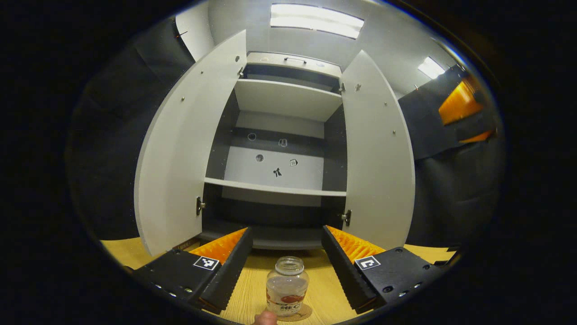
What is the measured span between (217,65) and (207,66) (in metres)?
0.062

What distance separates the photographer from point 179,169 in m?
0.225

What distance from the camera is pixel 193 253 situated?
0.220 ft

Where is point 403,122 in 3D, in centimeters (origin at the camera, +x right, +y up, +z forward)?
(25.0, 10.2, 22.3)

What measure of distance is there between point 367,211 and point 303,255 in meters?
0.379

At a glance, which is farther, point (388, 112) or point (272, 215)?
point (272, 215)

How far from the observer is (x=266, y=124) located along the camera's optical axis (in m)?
0.706

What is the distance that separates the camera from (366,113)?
0.358m

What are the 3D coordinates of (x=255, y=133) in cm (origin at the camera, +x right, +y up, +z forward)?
(-15.8, 17.3, 69.0)

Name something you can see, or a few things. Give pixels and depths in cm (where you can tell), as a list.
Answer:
- cabinet (279, 140): 70.5 cm
- bottle (287, 286)
- coaster (303, 313)

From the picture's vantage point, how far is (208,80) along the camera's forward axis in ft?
0.834

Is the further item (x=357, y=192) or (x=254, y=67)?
(x=254, y=67)

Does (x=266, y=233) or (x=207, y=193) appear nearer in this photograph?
(x=207, y=193)

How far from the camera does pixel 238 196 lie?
59.7 cm

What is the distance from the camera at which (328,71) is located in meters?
0.535

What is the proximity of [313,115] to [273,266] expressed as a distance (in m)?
0.790

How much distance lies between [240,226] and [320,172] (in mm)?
475

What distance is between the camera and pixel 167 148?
180 millimetres
